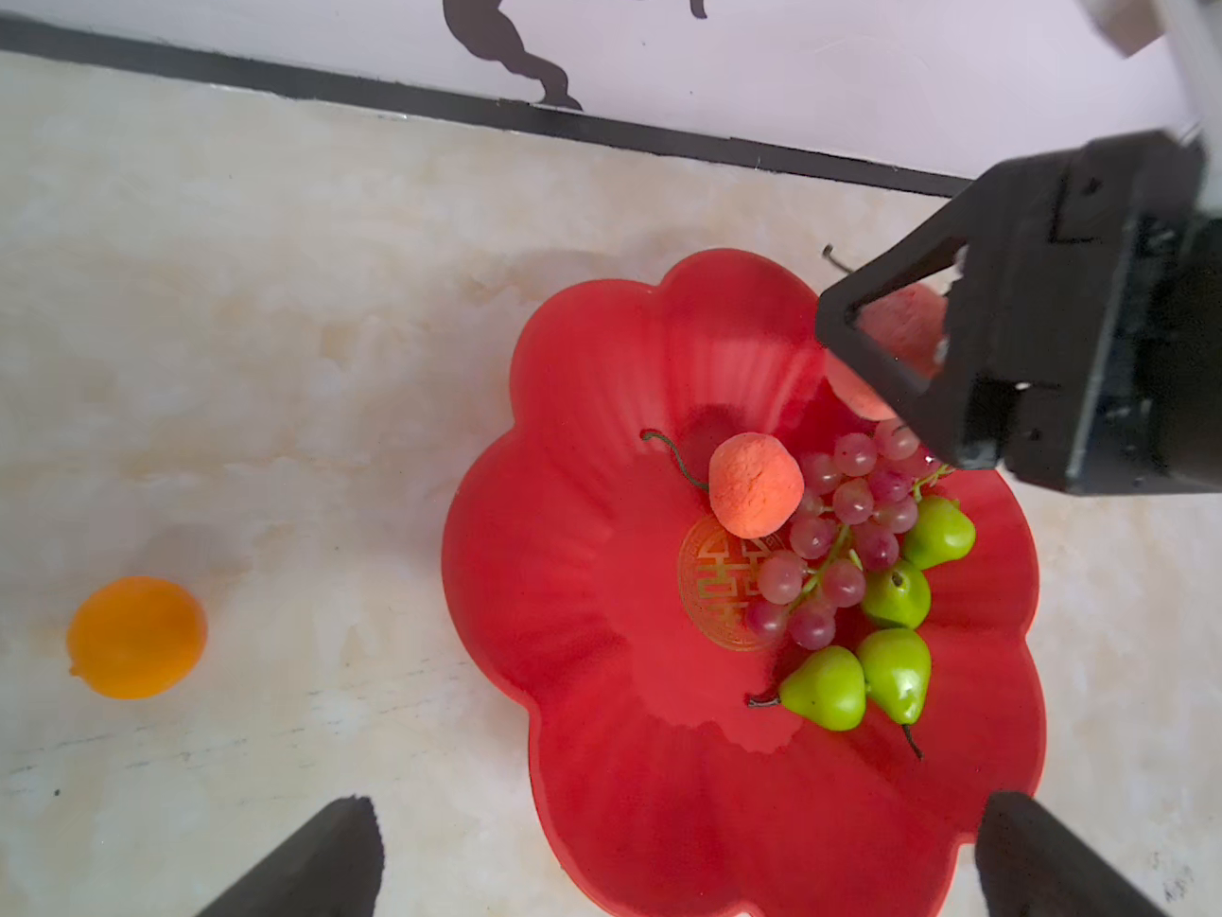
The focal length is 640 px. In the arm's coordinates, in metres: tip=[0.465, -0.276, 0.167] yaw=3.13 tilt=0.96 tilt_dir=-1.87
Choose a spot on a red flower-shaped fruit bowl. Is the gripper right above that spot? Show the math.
Red flower-shaped fruit bowl: at (710, 810)
Going straight down, the gripper lands at: (532, 816)
Offset right in the picture ≈ 0.072 m
Offset up in the picture ≈ -0.001 m
Picture right, in the arm's axes = (cos(yaw), sin(yaw)) = (cos(3.13), sin(3.13)) = (-1.000, 0.012)
Picture up, in the arm's axes = (-sin(yaw), cos(yaw)) = (-0.012, -1.000)
Move = offset right * picture right + offset up * picture up = 0.072 * (-1.000, 0.012) + (-0.001) * (-0.012, -1.000) = (-0.072, 0.002) m
New position = tip + move = (0.465, -0.276) + (-0.072, 0.002) = (0.393, -0.274) m
Distance to move = sqrt((-0.072)^2 + 0.002^2) = 0.072 m
Lined up (within 0.02 m)? 0.072 >= 0.02, so no
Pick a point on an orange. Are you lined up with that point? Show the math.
Orange: at (137, 632)
Going straight down, the gripper lands at: (532, 816)
Offset right in the picture ≈ -0.111 m
Offset up in the picture ≈ 0.045 m
Picture right, in the arm's axes = (cos(yaw), sin(yaw)) = (cos(3.13), sin(3.13)) = (-1.000, 0.012)
Picture up, in the arm's axes = (-sin(yaw), cos(yaw)) = (-0.012, -1.000)
Move = offset right * picture right + offset up * picture up = -0.111 * (-1.000, 0.012) + 0.045 * (-0.012, -1.000) = (0.110, -0.046) m
New position = tip + move = (0.465, -0.276) + (0.110, -0.046) = (0.575, -0.322) m
Distance to move = sqrt(0.110^2 + (-0.046)^2) = 0.119 m
Lined up (within 0.02 m)? 0.119 >= 0.02, so no
